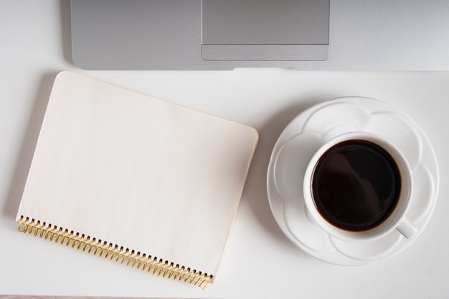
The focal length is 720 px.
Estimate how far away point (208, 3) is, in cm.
61.2
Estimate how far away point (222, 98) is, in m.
0.639
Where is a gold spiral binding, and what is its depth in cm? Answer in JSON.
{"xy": [113, 251], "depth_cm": 64.1}
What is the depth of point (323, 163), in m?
0.589
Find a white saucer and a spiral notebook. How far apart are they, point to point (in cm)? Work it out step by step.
White saucer: at (317, 136), depth ≈ 60.9 cm
Spiral notebook: at (135, 180), depth ≈ 63.9 cm
Difference in the image plane ≈ 16.3 cm
Depth difference = 63.9 - 60.9 = 3.0 cm
Total distance = sqrt(difference in the image plane^2 + depth difference^2) = sqrt(16.3^2 + 3.0^2) = 16.6 cm
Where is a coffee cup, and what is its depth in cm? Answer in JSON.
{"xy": [359, 187], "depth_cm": 59.3}
